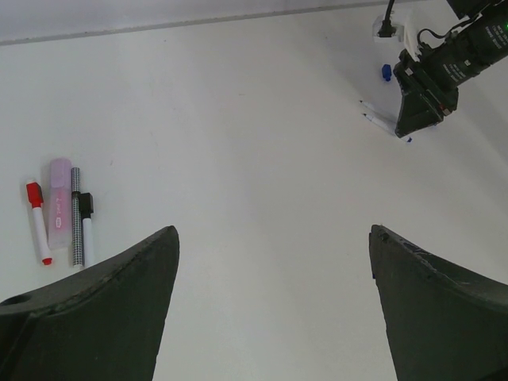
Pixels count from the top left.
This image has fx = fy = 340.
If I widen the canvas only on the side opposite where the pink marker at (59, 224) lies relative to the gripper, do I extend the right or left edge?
Right
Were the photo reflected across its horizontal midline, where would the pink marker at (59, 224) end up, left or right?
Left
